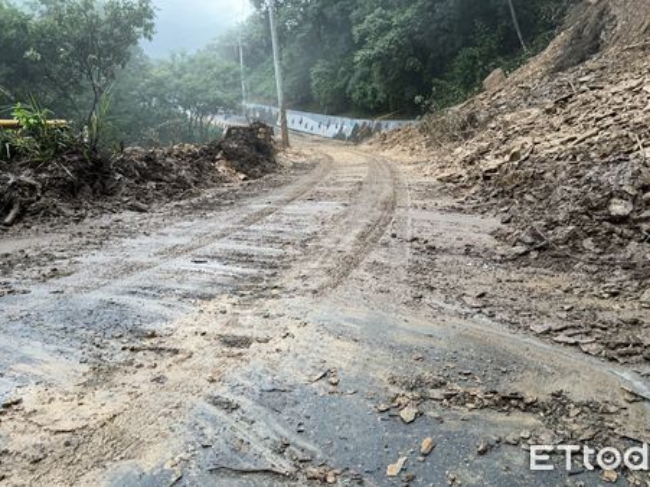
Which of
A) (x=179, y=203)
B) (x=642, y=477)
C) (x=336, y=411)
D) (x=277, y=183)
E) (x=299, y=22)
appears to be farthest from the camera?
(x=299, y=22)

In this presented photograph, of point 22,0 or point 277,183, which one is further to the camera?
point 22,0

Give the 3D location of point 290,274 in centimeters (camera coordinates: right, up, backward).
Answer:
(-28, -26, -454)

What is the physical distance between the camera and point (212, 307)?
3.84 m

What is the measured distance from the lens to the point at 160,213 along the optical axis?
7.32m

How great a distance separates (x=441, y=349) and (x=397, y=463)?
3.42 feet

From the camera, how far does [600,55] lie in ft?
42.6

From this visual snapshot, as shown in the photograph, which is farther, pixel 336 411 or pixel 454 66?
pixel 454 66

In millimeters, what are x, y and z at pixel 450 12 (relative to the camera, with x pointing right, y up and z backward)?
(5323, 9801, -22604)

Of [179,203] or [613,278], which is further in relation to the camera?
[179,203]

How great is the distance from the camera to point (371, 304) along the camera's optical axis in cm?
386

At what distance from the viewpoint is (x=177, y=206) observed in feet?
25.5

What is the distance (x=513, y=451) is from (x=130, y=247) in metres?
4.39

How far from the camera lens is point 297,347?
10.5 feet

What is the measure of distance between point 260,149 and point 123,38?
12.3 meters

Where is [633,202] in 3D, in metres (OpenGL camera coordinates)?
(3.12, 0.42, -5.28)

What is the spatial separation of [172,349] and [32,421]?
0.82 meters

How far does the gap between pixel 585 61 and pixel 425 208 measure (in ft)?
31.2

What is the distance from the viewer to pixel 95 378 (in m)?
2.93

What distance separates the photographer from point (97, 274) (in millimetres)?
4655

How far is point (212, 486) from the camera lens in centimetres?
214

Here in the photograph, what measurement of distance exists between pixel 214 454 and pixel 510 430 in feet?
4.33

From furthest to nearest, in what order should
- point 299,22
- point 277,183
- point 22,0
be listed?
point 299,22, point 22,0, point 277,183
